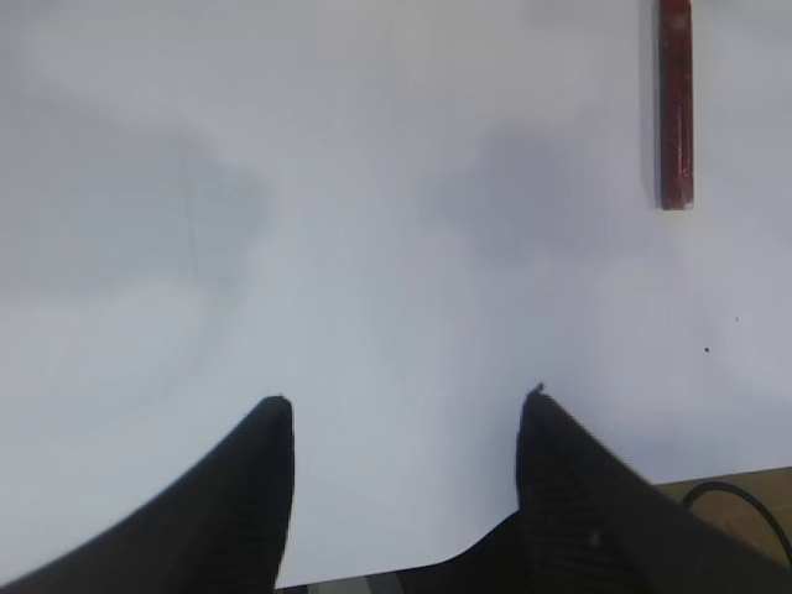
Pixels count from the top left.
- If the end effector should aim straight at the glue seen at <675, 100>, what in-plane move is needed? I need it in centimeters.
= 13.0 to the right; 4.6 up
- How far must I push the gripper forward so the fingertips line up with the glue seen at <675, 100>? I need it in centimeters. Just the number.
= 20.5
